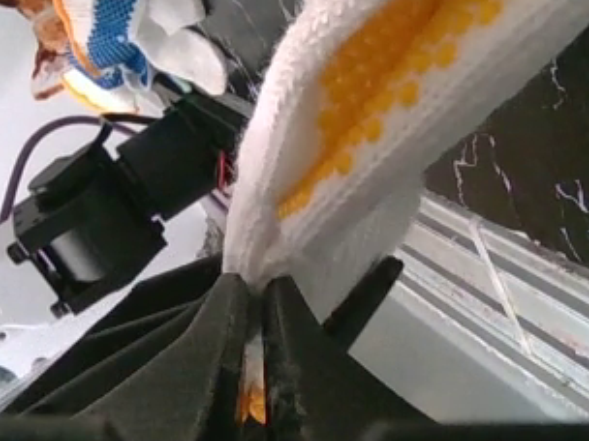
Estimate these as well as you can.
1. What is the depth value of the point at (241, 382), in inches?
3.7
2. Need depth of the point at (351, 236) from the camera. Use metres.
0.144
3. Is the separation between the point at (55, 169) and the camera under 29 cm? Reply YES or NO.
NO
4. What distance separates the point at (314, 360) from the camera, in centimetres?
9.7
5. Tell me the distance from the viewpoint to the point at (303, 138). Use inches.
4.5
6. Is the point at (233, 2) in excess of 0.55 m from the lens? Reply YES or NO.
NO
